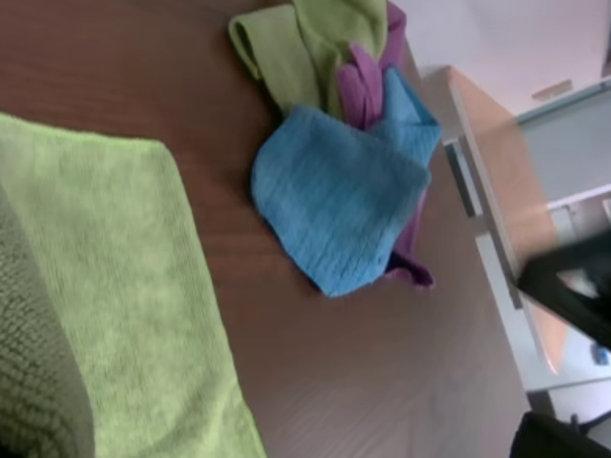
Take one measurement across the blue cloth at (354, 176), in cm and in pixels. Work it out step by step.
Real span ≈ 13.7 cm
Endpoints: (302, 106), (396, 234)
Apparent span = √((396 − 302)² + (234 − 106)²) = 159 px
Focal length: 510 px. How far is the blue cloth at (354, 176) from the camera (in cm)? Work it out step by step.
Depth = focal length × real span / apparent span = 510 × 13.7 / 159 = 43.9 cm
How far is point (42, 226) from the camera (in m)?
0.224
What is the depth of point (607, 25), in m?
1.371
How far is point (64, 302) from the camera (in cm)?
22.1
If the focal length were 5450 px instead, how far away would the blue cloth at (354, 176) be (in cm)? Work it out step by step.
Depth = focal length × real span / apparent span = 5450 × 13.7 / 159 = 469.6 cm
